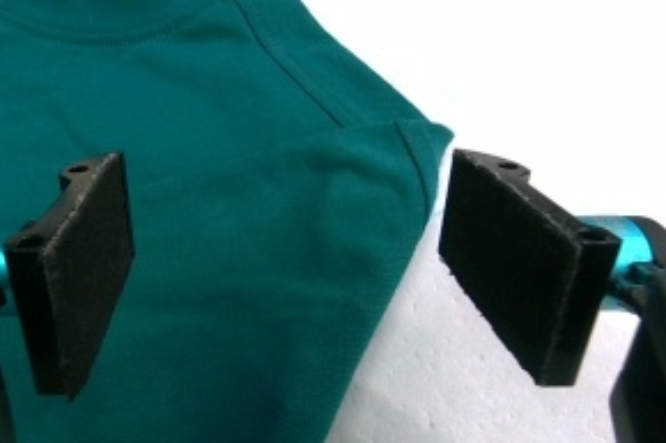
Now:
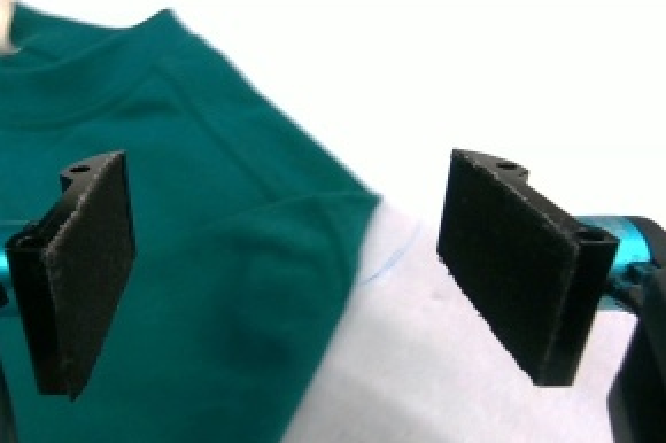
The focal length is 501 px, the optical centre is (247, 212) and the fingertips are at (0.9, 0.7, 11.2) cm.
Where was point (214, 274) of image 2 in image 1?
[289, 190]
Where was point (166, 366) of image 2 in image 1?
[239, 276]
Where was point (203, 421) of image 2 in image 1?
[282, 329]
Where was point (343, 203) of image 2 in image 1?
[422, 130]
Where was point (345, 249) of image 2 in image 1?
[426, 176]
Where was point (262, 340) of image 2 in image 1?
[344, 255]
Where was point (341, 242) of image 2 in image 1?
[421, 169]
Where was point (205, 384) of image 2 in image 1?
[283, 294]
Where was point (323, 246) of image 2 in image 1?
[403, 171]
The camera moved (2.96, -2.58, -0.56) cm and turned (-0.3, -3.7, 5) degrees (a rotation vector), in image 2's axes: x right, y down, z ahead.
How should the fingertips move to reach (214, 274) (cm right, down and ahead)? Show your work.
Match in image 1: (289, 190)
Lens distortion: small
Corrected for the turn = (289, 190) rotated by (0.3, 3.7, -5) degrees = (320, 182)
Shift in x = 320 − 214 = 106 px
Pixels from centre = 320 − 247 = 73 px
Depth = (focal length × move right − pixels from centre × move ahead) ÷ shift = (501 × 2.96 − 73 × (-0.56)) ÷ 106 = (1482.96 − (-40.88)) ÷ 106 = 1523.84 ÷ 106 = 14.4 cm
Right of the camera = (x − centre x) × depth ÷ focal length = (214 − 247) × 14.4 ÷ 501 = -0.9 cm
Down from the camera = (y − centre y) × depth ÷ focal length = (274 − 212) × 14.4 ÷ 501 = 1.8 cm
Offset = (right, down, depth) − fingertips = (-0.9, 1.8, 14.4) − (0.9, 0.7, 11.2) = (-1.8, 1.1, 3.2) cm
Would closing now pinch that exact spot? no
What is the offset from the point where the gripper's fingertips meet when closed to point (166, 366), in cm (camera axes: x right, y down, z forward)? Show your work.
Match in image 1: (239, 276)
Lens distortion: small
Corrected for the turn = (239, 276) rotated by (0.3, 3.7, -5) degrees = (277, 272)
Shift in x = 277 − 166 = 111 px
Pixels from centre = 277 − 247 = 30 px
Depth = (focal length × move right − pixels from centre × move ahead) ÷ shift = (501 × 2.96 − 30 × (-0.56)) ÷ 111 = (1482.96 − (-16.8)) ÷ 111 = 1499.76 ÷ 111 = 13.5 cm
Right of the camera = (x − centre x) × depth ÷ focal length = (166 − 247) × 13.5 ÷ 501 = -2.2 cm
Down from the camera = (y − centre y) × depth ÷ focal length = (366 − 212) × 13.5 ÷ 501 = 4.1 cm
Offset = (right, down, depth) − fingertips = (-2.2, 4.1, 13.5) − (0.9, 0.7, 11.2) = (-3.1, 3.4, 2.3) cm
Would closing now pinch that exact spot? no
